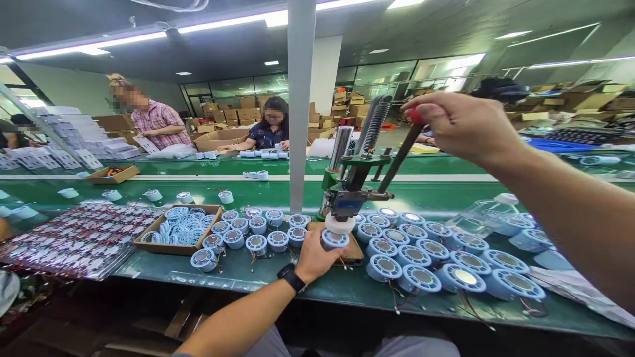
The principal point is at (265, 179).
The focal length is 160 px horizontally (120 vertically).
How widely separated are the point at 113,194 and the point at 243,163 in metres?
0.811

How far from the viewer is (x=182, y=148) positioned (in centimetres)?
141.8

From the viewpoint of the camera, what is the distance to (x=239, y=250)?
46.1 centimetres

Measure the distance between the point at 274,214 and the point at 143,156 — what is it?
1.809m

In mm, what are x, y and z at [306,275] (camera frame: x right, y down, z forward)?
(81, 253, 311)

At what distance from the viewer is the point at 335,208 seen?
320 millimetres

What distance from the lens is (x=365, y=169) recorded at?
0.841ft

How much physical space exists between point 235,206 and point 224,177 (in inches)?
11.75

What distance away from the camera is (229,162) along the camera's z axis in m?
1.317

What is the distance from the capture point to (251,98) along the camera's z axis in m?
4.792

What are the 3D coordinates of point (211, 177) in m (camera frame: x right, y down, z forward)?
(-0.326, -0.018, 0.931)

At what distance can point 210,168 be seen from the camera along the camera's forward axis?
140.4cm

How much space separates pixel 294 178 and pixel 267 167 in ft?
2.516

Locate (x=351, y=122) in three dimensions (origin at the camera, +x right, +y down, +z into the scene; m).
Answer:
(2.694, -2.389, 4.946)

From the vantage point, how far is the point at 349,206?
1.030ft

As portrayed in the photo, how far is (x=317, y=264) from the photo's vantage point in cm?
32.3

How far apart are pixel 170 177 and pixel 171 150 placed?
57.3 cm
